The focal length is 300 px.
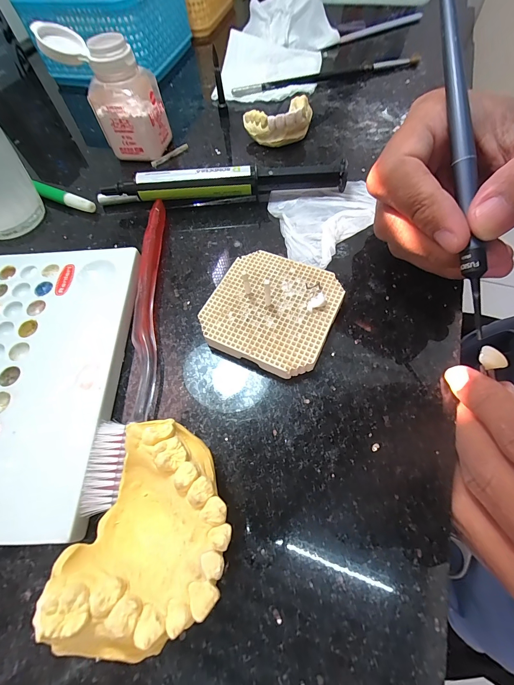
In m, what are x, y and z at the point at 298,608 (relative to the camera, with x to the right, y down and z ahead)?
(0.015, 0.096, 0.109)

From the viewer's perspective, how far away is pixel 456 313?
162mm

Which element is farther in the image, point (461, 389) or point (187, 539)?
point (461, 389)

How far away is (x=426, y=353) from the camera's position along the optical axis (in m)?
0.153

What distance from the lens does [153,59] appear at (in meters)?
0.301

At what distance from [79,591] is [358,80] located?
0.412 m

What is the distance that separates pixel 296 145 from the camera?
247 millimetres

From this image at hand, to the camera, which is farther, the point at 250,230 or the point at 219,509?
the point at 250,230

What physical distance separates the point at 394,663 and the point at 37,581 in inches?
5.23

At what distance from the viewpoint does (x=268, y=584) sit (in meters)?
0.113

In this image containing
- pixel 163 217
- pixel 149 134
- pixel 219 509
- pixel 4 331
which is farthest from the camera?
pixel 149 134

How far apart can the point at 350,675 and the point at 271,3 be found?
1.711 ft

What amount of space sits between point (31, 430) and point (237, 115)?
298mm

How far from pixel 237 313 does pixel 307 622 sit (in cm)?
12.9

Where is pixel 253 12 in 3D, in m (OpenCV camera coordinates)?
(-0.004, -0.360, 0.329)

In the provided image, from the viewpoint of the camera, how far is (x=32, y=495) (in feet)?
0.400

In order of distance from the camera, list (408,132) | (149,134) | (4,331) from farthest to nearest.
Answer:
(149,134)
(4,331)
(408,132)

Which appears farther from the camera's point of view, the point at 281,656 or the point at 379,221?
the point at 379,221

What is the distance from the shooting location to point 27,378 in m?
0.149

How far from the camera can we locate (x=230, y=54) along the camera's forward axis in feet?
0.992

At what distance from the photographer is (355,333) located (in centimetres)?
16.1

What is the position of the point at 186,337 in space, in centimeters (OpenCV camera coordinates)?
(-3.9, -0.3, 16.6)

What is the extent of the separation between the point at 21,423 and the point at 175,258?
121 millimetres
